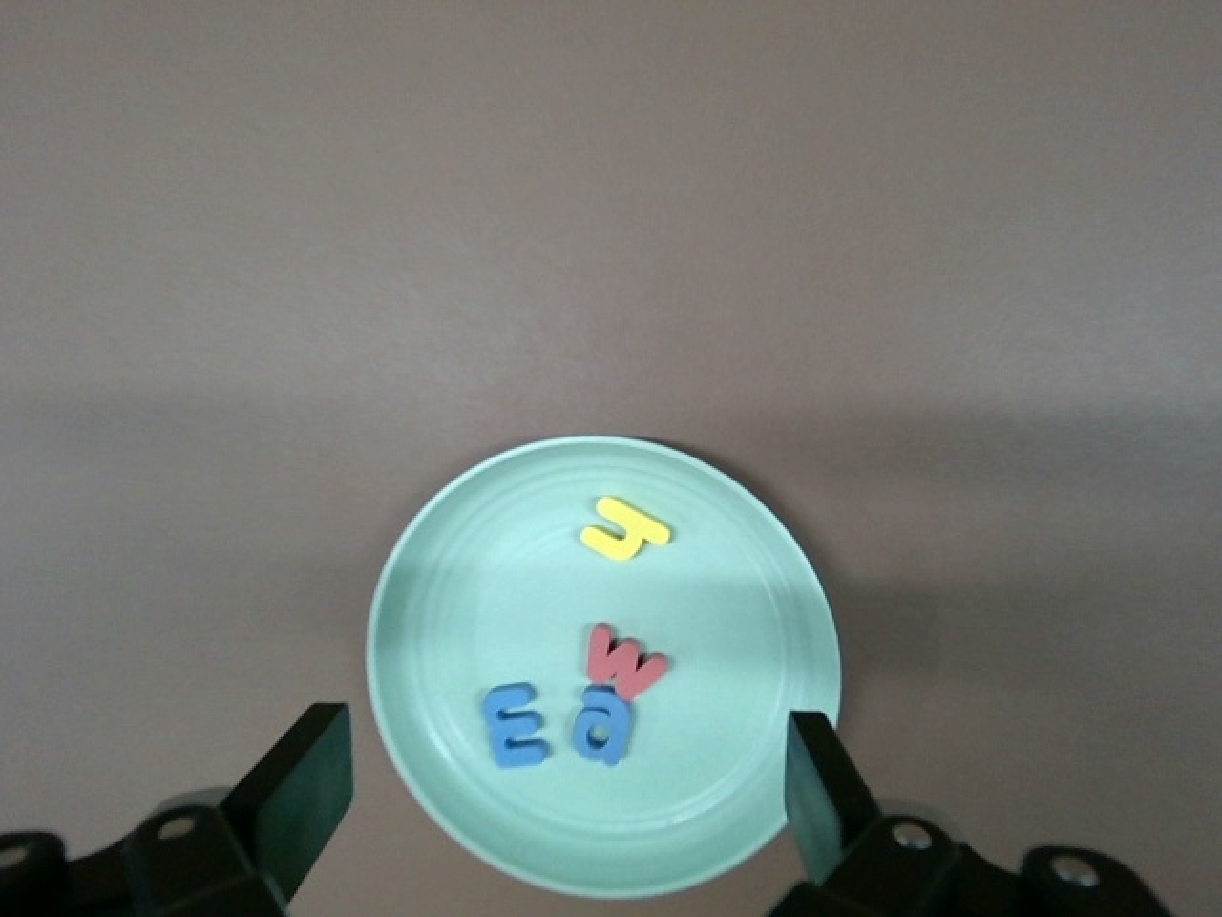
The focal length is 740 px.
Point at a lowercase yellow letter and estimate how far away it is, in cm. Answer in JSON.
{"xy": [629, 530], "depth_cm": 31.7}
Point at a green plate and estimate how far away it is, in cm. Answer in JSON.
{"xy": [411, 575], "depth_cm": 32.4}
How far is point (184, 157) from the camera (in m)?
0.335
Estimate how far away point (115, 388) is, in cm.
35.1
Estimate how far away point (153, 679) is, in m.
0.365
